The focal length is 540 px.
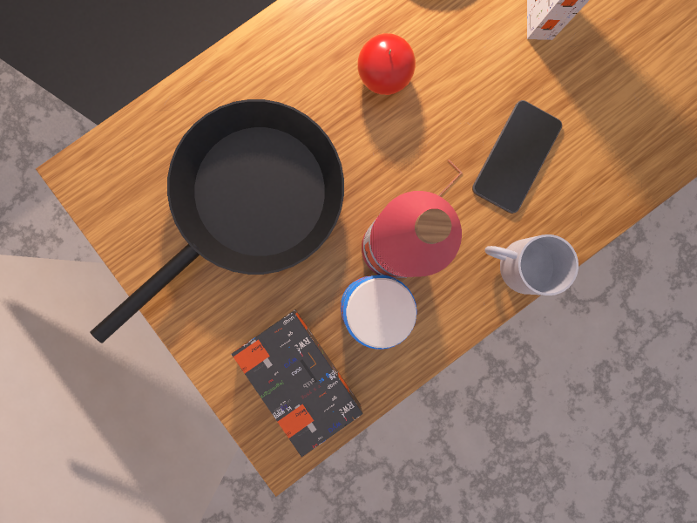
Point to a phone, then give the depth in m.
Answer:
[517,157], 0.788 m

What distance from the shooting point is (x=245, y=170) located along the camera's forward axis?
77.5cm

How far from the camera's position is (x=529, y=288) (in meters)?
0.71

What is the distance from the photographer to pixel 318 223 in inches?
30.35

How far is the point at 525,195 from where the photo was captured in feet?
2.58

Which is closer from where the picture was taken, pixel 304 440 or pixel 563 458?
pixel 304 440

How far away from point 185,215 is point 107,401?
433mm

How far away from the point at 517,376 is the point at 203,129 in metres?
1.35

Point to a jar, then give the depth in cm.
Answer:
[378,311], 63.1 cm

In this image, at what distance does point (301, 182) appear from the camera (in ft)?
2.55

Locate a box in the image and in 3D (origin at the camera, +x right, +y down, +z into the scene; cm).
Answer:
(298, 383), at (-6.6, 16.0, 70.9)

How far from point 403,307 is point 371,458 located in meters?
1.21

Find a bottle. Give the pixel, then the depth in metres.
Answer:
(412,236), 0.499 metres

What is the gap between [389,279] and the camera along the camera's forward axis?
0.63 meters

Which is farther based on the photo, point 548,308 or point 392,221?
point 548,308

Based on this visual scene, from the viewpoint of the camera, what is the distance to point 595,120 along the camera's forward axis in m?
0.80

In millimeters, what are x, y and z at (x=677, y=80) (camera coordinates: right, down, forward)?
(494, -271, 811)

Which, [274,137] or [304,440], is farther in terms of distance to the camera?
[274,137]

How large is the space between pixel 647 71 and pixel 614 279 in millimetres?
1088

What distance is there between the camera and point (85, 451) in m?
0.81

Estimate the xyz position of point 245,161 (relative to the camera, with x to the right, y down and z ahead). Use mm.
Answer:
(-148, -143, 775)
